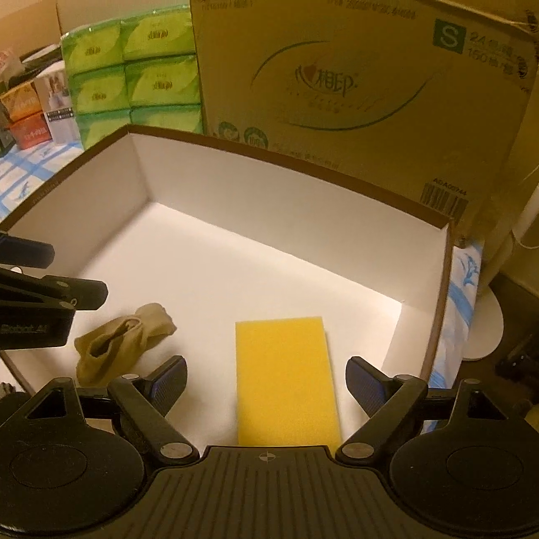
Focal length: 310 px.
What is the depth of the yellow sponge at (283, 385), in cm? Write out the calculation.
Actual size: about 7.1 cm
Opposite edges: (236, 387), (334, 383)
Apparent size = sqrt((334 - 236)^2 + (387 - 383)^2) = 98 px
Distance = focal length * actual size / apparent size = 310 * 7.1 / 98 = 22.5 cm
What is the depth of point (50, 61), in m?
0.777
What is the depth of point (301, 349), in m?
0.228
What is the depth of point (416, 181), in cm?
30.7
